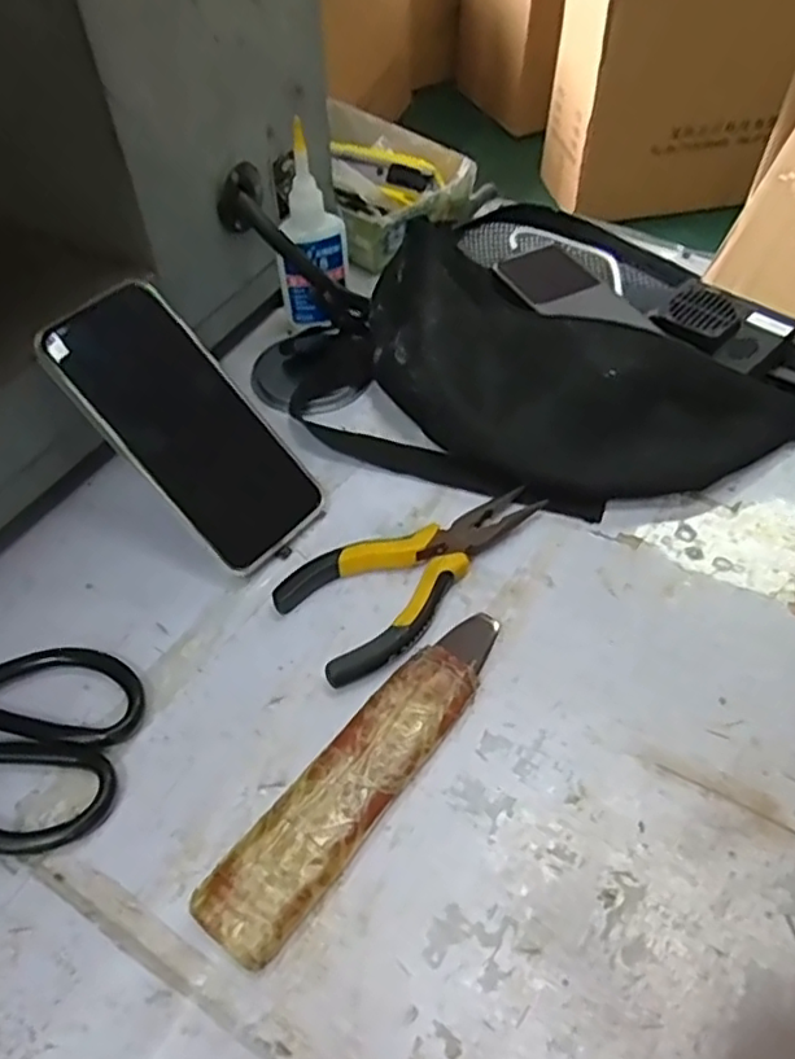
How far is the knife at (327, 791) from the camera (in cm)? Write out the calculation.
Edges: (498, 622), (217, 943)
Actual size parallel to the image plane ~ 19.3 cm
Size in the image = sqrt((498 - 217)**2 + (943 - 622)**2) = 427 px
Focal length ~ 720 px
Distance = focal length * actual size / size in the image = 720 * 19.3 / 427 = 32.5 cm
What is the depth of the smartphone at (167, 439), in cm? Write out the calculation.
Edges: (79, 309), (286, 547)
Actual size parallel to the image plane ~ 17.4 cm
Size in the image = sqrt((286 - 79)**2 + (547 - 309)**2) = 315 px
Distance = focal length * actual size / size in the image = 720 * 17.4 / 315 = 39.8 cm
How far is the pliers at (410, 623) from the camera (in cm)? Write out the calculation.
Edges: (275, 609), (543, 503)
Actual size parallel to the image plane ~ 15.5 cm
Size in the image = sqrt((543 - 275)**2 + (609 - 503)**2) = 288 px
Distance = focal length * actual size / size in the image = 720 * 15.5 / 288 = 38.8 cm
